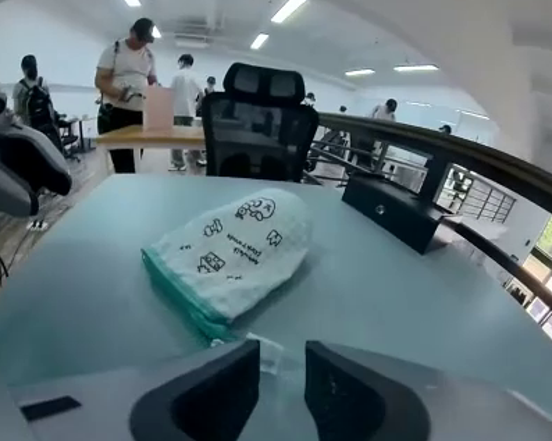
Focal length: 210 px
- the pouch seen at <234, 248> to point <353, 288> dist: 0.16 metres.
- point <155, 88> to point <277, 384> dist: 1.77 metres.
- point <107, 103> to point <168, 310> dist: 2.02 metres.
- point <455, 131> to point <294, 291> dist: 5.46 metres.
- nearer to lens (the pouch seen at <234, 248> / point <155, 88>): The pouch seen at <234, 248>.
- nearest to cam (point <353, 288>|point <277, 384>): Point <277, 384>.
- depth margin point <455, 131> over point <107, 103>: 2.21 metres.
